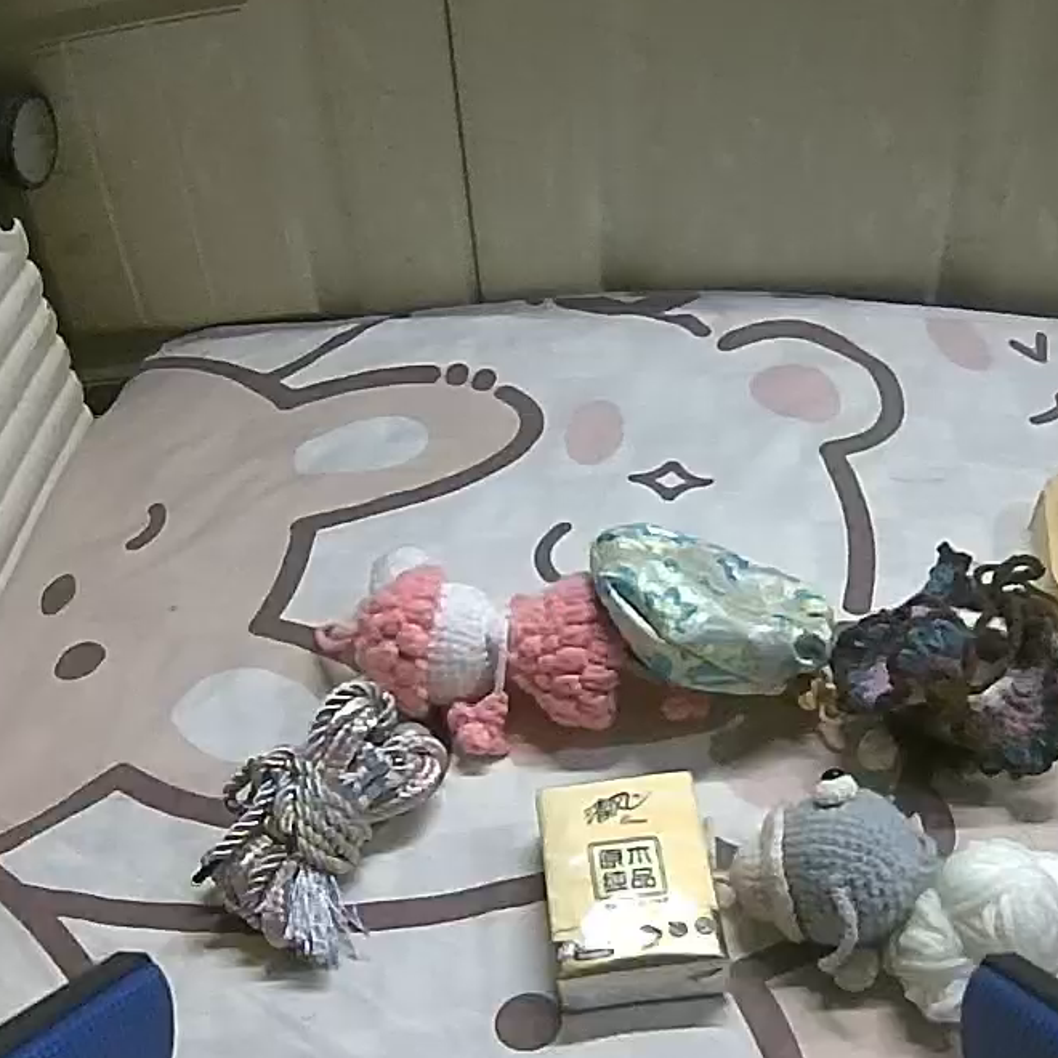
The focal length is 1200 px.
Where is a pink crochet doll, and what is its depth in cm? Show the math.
Pixel: (422, 633)
Endpoints: (462, 754), (484, 594)
Apparent size = √((484 - 462)² + (754 - 594)²) = 162 px
True size ≈ 6.0 cm
Depth = focal length × true size / apparent size = 1200 × 6.0 / 162 = 44.4 cm
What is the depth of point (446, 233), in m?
0.617
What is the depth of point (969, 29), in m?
0.502
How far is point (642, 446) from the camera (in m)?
0.563
